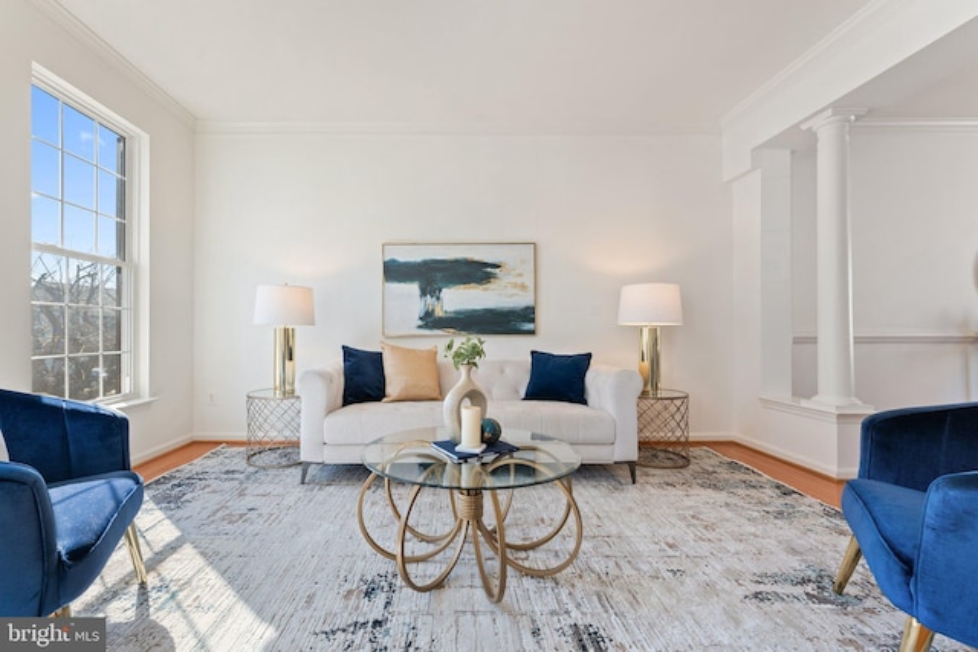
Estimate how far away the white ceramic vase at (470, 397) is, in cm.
215.0
